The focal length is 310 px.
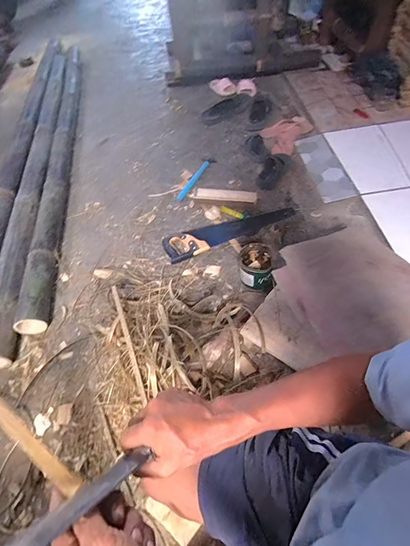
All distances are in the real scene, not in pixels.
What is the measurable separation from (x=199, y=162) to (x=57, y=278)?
729mm

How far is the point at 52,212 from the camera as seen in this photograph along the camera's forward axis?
1179 millimetres

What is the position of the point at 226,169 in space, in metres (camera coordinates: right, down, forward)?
(0.092, -0.438, 1.302)

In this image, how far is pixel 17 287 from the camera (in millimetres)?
975

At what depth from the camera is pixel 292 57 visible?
55.84 inches

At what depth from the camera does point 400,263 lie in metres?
0.793

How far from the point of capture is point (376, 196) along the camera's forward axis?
3.406 ft

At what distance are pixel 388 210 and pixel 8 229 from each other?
1.291 metres

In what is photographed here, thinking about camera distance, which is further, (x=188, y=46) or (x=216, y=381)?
(x=188, y=46)

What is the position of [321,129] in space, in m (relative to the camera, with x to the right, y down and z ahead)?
(0.480, -0.591, 1.257)

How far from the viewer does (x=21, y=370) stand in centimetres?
90.1

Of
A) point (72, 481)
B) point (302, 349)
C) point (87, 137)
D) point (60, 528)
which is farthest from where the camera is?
point (87, 137)

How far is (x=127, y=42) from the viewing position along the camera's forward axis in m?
1.958

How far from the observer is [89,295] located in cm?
100.3

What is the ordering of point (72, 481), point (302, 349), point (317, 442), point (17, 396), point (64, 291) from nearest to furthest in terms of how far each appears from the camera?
point (72, 481) → point (317, 442) → point (302, 349) → point (17, 396) → point (64, 291)

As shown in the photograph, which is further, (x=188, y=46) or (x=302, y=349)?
(x=188, y=46)

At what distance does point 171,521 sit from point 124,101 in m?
1.700

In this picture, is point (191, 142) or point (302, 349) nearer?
point (302, 349)

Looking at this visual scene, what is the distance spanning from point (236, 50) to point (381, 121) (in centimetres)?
76.2

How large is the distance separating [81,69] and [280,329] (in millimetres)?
1835

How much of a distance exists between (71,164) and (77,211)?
0.296 m

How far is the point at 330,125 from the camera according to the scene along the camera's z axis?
4.154 ft

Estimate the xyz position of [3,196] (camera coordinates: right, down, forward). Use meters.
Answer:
(-0.761, -0.292, 1.178)
